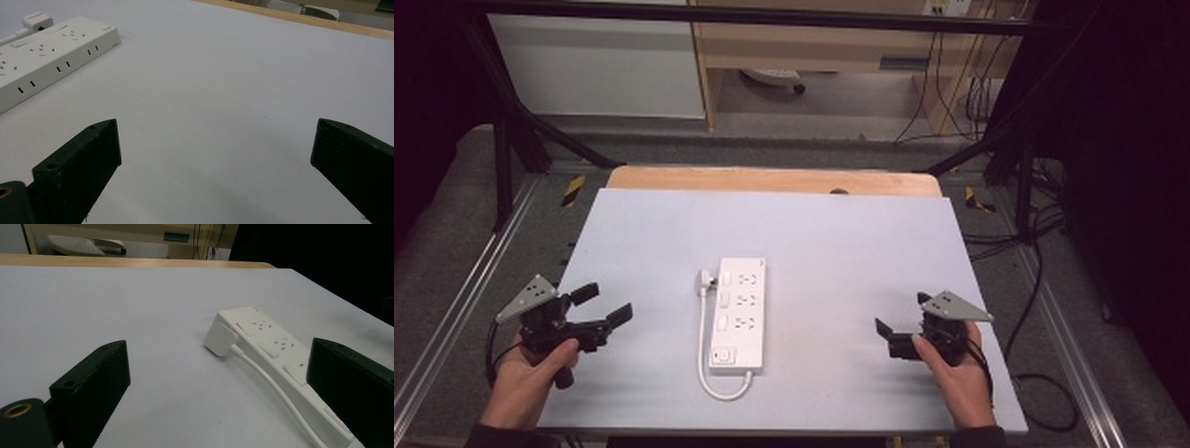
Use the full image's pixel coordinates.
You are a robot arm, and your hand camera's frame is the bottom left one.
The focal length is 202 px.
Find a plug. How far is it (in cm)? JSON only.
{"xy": [221, 338], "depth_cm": 25.3}
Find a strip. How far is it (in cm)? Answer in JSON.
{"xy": [279, 350], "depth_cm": 26.5}
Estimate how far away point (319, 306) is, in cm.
49.2
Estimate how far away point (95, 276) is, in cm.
33.7
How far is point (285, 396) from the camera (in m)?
0.210
